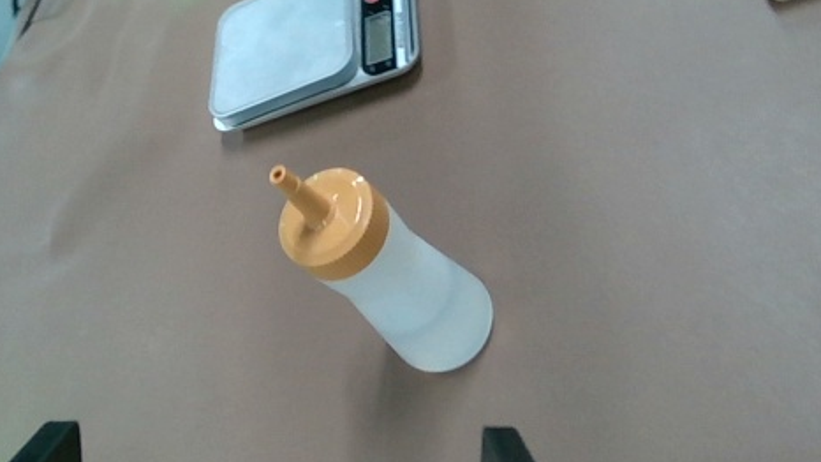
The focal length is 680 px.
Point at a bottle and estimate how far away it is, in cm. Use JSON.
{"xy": [388, 270], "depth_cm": 33.9}
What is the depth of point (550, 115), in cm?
48.3
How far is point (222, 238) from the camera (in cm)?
58.3
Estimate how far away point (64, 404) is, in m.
0.581
